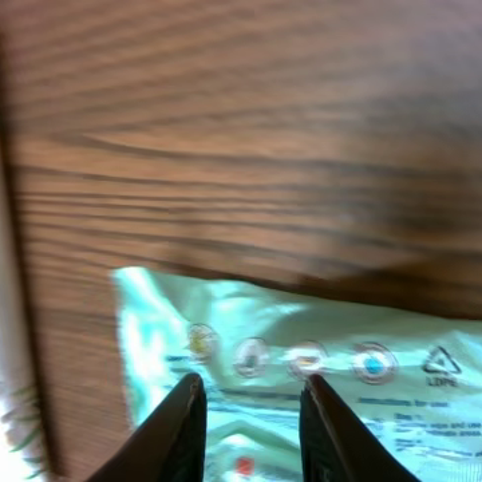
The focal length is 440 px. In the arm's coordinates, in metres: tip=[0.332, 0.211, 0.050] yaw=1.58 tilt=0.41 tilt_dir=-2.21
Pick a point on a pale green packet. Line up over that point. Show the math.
Pale green packet: at (425, 372)
Where the gripper would land: (293, 331)
Offset right in the image ≈ 0.038 m
Offset up in the image ≈ -0.006 m
Image right, in the arm's axes = (cos(yaw), sin(yaw)) = (cos(1.58), sin(1.58)) = (-0.009, 1.000)
Image up, in the arm's axes = (-sin(yaw), cos(yaw)) = (-1.000, -0.009)
Move = offset right * image right + offset up * image up = 0.038 * (-0.009, 1.000) + (-0.006) * (-1.000, -0.009) = (0.006, 0.038) m
New position = tip + move = (0.332, 0.211) + (0.006, 0.038) = (0.338, 0.249) m
Length of the move = sqrt(0.006^2 + 0.038^2) = 0.038 m
Lined up before the move (within 0.02 m)? 0.038 >= 0.02, so no
